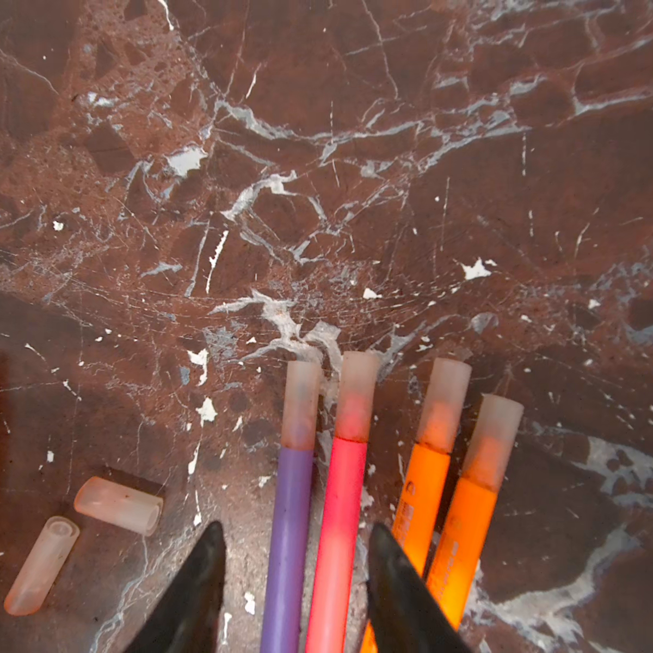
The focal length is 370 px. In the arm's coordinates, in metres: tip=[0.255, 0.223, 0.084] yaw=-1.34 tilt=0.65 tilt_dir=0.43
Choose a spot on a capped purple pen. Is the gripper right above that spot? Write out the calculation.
Capped purple pen: pixel (289, 486)
Spot straight below the gripper: (309, 483)
Error right in the image: about -0.008 m
Error up in the image: about -0.001 m
Image right, in the arm's axes = (cos(yaw), sin(yaw)) = (cos(-1.34), sin(-1.34)) = (0.229, -0.973)
Image up, in the arm's axes = (-sin(yaw), cos(yaw)) = (0.973, 0.229)
Move = error right * image right + error up * image up = -0.008 * (0.229, -0.973) + (-0.001) * (0.973, 0.229) = (-0.003, 0.008) m
New position = tip + move = (0.255, 0.223) + (-0.003, 0.008) = (0.252, 0.231) m
Distance to move = sqrt((-0.003)^2 + 0.008^2) = 0.009 m
Lined up (within 0.02 m)? 0.009 < 0.02, so yes
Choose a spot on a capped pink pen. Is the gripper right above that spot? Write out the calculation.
Capped pink pen: pixel (339, 509)
Spot straight below the gripper: (309, 483)
Error right in the image: about 0.012 m
Error up in the image: about -0.009 m
Image right, in the arm's axes = (cos(yaw), sin(yaw)) = (cos(-1.34), sin(-1.34)) = (0.229, -0.973)
Image up, in the arm's axes = (-sin(yaw), cos(yaw)) = (0.973, 0.229)
Move = error right * image right + error up * image up = 0.012 * (0.229, -0.973) + (-0.009) * (0.973, 0.229) = (-0.006, -0.014) m
New position = tip + move = (0.255, 0.223) + (-0.006, -0.014) = (0.249, 0.209) m
Distance to move = sqrt((-0.006)^2 + (-0.014)^2) = 0.015 m
Lined up (within 0.02 m)? 0.015 < 0.02, so yes
